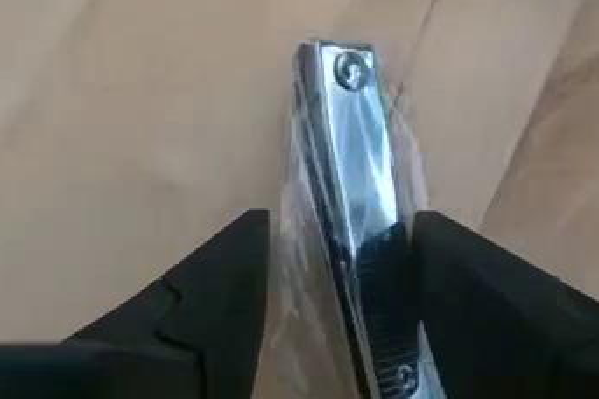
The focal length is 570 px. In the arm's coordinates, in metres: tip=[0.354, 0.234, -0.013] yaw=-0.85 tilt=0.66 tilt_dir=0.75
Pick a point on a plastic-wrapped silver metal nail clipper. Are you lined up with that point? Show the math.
Plastic-wrapped silver metal nail clipper: pixel (356, 195)
Where the gripper would land if it went straight down: (354, 231)
Offset right in the image ≈ 0.000 m
Offset up in the image ≈ 0.004 m
Image right, in the arm's axes = (cos(yaw), sin(yaw)) = (cos(-0.85), sin(-0.85)) = (0.660, -0.751)
Image up, in the arm's axes = (-sin(yaw), cos(yaw)) = (0.751, 0.660)
Move = offset right · image right + offset up · image up = 0.000 · (0.660, -0.751) + 0.004 · (0.751, 0.660) = (0.003, 0.003) m
Target = tip + move = (0.354, 0.234) + (0.003, 0.003) = (0.357, 0.237) m
Length of the move = √(0.003² + 0.003²) = 0.004 m
Lined up (within 0.02 m)? 0.004 < 0.02, so yes
